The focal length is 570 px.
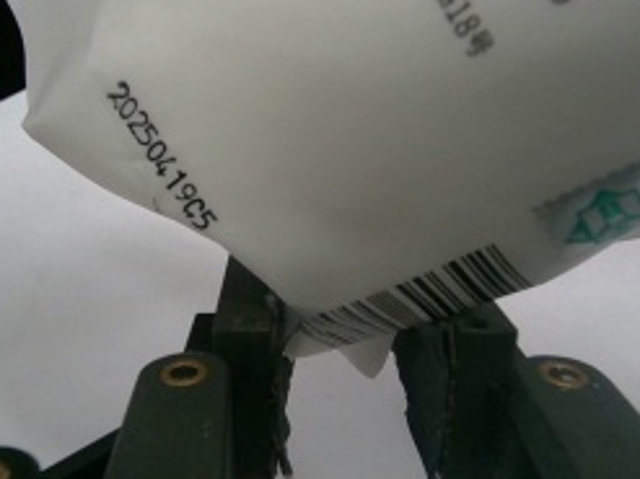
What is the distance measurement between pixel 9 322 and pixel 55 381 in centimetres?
4.0

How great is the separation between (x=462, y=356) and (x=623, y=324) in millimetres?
103

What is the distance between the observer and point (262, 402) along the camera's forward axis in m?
0.079

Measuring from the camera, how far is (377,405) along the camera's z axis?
0.493 feet

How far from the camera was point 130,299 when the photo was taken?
0.643 ft

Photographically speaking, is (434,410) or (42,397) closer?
(434,410)

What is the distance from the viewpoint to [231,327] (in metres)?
0.077

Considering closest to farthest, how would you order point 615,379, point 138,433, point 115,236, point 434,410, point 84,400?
point 138,433, point 434,410, point 615,379, point 84,400, point 115,236

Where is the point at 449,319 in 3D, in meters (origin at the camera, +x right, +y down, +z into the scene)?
(0.018, 0.011, 0.079)

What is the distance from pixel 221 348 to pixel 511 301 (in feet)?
0.377

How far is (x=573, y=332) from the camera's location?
15.8cm

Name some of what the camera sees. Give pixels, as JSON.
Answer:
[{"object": "pouch", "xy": [418, 97]}]

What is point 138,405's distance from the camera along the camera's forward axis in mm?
65

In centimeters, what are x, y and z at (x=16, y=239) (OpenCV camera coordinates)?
(-13.0, 0.0, 23.4)

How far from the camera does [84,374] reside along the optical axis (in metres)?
0.173

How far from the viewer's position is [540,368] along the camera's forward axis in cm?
7.5

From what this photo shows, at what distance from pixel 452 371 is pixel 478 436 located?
1.1 centimetres

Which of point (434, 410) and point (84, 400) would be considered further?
point (84, 400)
